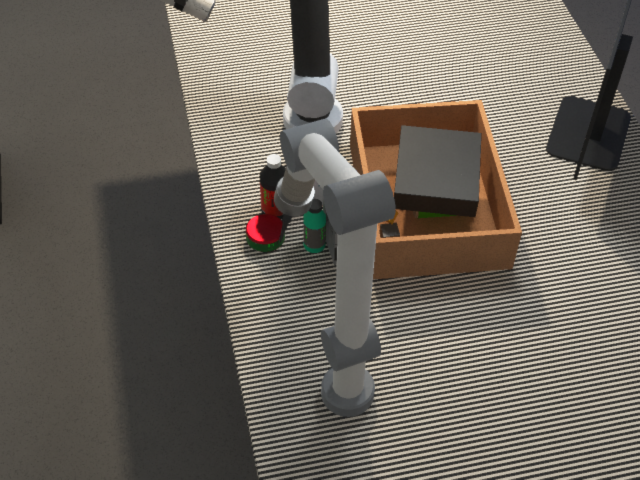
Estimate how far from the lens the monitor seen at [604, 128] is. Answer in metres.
2.32 metres
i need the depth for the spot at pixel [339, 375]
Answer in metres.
1.76 metres
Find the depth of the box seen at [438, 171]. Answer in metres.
2.05 metres
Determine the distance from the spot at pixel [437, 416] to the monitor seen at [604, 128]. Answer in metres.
0.90 metres
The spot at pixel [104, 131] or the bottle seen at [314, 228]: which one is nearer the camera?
The bottle seen at [314, 228]
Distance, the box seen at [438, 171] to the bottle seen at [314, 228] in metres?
0.29 metres
